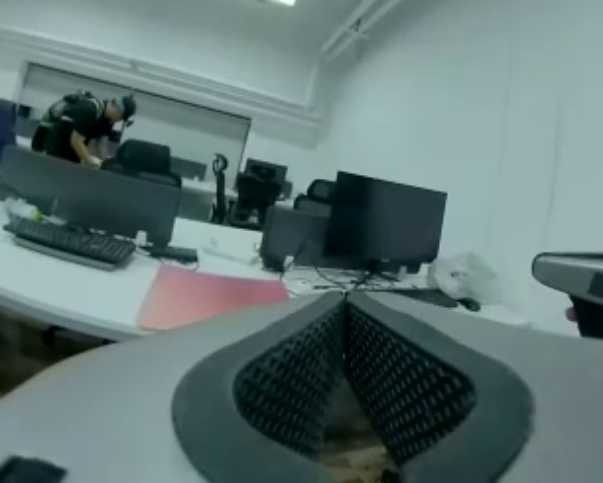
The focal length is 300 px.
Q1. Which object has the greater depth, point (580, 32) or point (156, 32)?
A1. point (156, 32)

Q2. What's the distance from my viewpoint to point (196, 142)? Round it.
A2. about 397 cm

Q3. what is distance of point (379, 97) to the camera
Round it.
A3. about 256 cm

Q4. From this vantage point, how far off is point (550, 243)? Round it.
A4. about 104 cm

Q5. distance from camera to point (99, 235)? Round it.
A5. about 104 cm

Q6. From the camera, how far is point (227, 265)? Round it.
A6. about 124 cm

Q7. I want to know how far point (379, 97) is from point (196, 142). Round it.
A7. about 267 cm

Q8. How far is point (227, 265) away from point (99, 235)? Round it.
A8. about 50 cm

